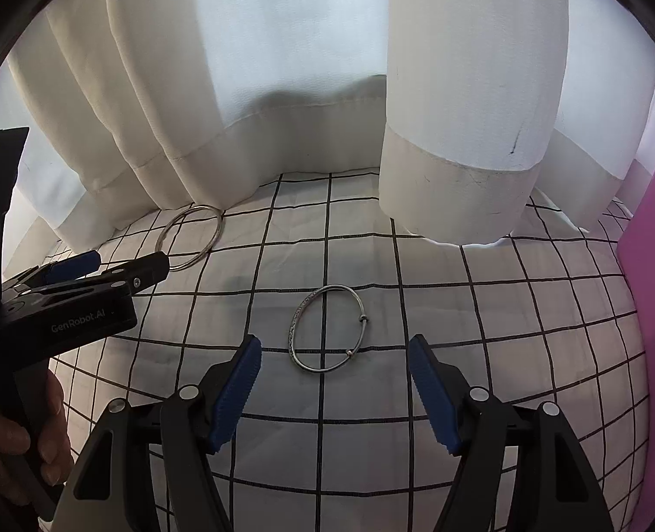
Let me know the depth of the spot at pixel column 240, row 162. (in cm) Round it.
Answer: 20
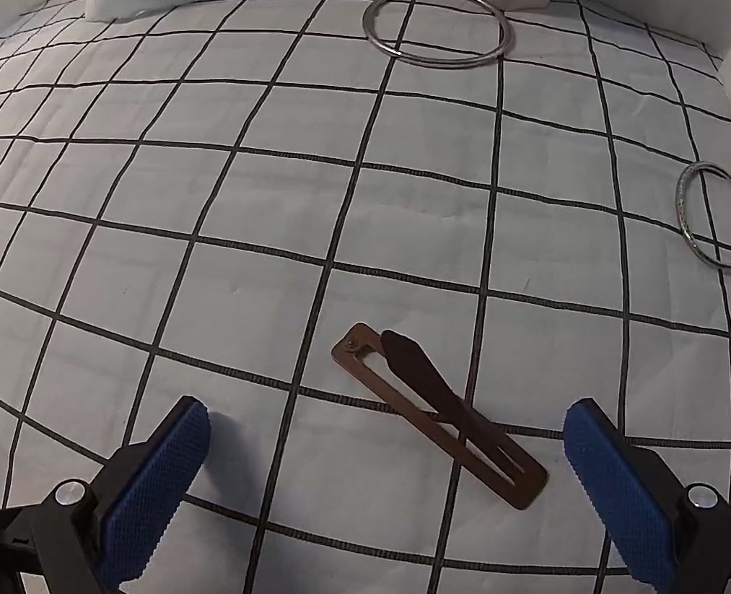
Let me know the depth of the spot at pixel column 117, row 442. (in cm) Round it.
Answer: 11
